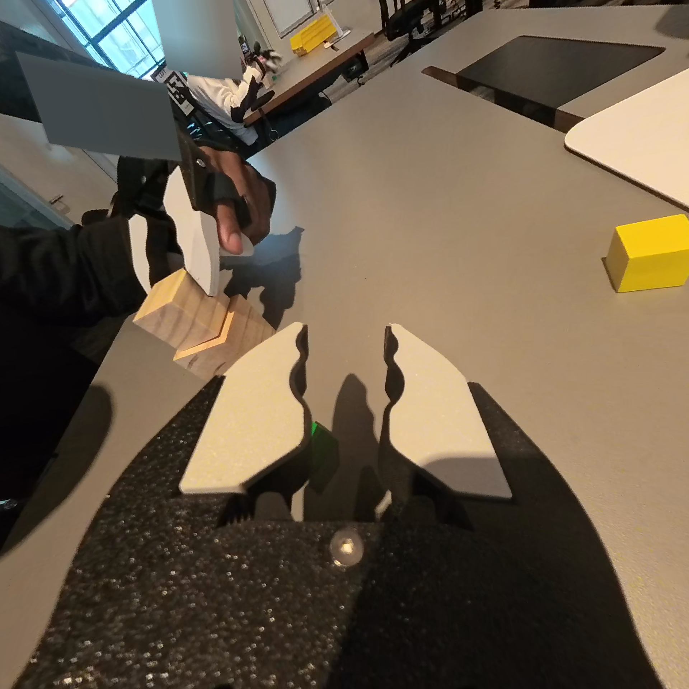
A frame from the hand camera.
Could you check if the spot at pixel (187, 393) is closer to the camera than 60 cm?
Yes
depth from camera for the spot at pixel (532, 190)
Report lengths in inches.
I'd estimate 9.1 in.
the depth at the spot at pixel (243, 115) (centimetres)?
The spot at pixel (243, 115) sits about 168.0 cm away.
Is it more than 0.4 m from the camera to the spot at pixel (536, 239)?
No
